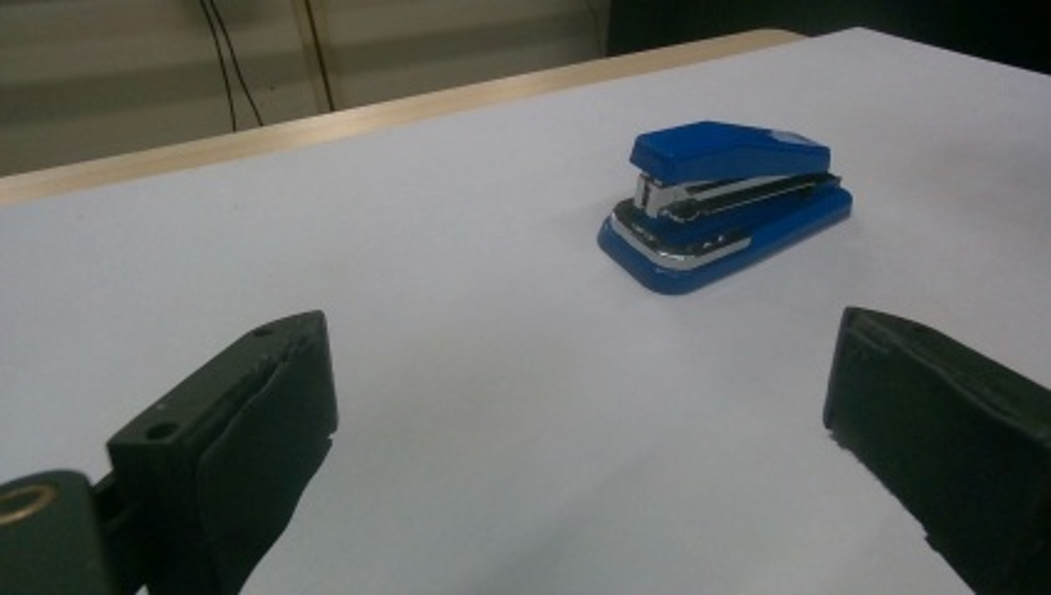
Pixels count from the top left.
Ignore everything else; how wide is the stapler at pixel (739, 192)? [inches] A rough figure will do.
About 3 inches.

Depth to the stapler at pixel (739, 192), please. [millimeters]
Roughly 249 millimeters from the viewpoint.

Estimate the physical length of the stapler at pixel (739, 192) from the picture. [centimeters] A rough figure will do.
Around 11 centimeters long.

